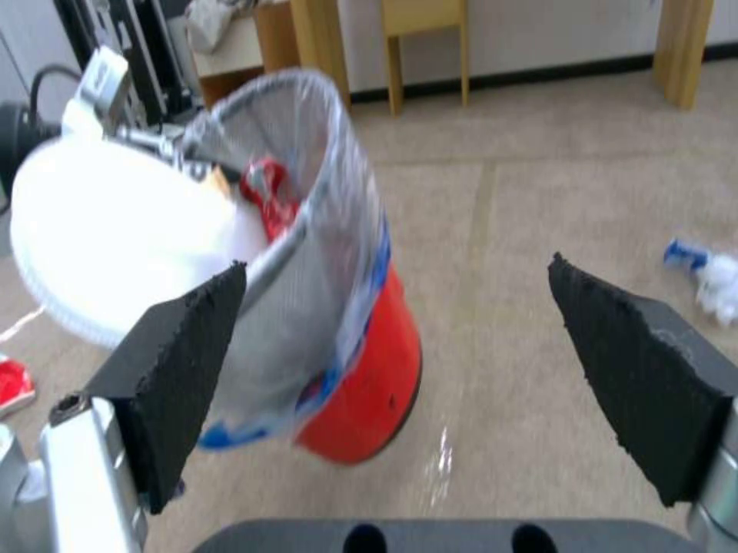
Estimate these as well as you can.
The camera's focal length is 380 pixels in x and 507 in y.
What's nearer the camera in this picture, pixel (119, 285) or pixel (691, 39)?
Pixel (119, 285) is closest.
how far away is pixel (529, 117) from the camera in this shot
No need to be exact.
Maybe 1422 mm.
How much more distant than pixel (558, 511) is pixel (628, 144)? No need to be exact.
About 659 mm further away.
